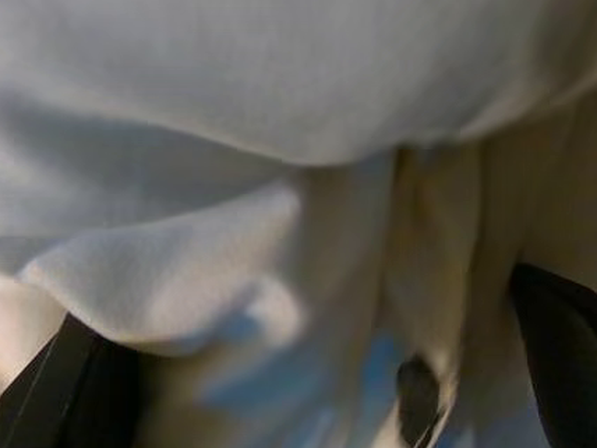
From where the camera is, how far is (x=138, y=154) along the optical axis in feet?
0.210

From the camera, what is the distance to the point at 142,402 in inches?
3.33

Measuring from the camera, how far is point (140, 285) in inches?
2.77

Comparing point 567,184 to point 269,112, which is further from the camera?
point 567,184

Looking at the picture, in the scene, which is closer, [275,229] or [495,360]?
[275,229]

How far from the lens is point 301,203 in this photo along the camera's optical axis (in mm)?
68

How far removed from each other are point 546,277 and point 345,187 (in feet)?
0.153

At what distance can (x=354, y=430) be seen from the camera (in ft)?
0.314

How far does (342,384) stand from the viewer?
0.292 feet

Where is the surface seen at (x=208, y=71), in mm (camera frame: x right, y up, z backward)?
(-10, 17, -60)

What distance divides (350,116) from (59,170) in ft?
0.110

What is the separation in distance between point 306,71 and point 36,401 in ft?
0.169

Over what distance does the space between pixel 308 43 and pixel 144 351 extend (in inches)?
1.81

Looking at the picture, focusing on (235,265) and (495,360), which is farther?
(495,360)

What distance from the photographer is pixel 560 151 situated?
90mm

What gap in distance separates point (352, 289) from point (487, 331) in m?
0.034

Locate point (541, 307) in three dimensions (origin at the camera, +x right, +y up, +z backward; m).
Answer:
(0.041, -0.014, -0.095)

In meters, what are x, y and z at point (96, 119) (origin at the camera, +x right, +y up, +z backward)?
(-0.022, 0.011, -0.060)

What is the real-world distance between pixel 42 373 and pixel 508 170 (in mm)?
72

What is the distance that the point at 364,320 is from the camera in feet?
0.278

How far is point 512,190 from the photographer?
0.091 metres
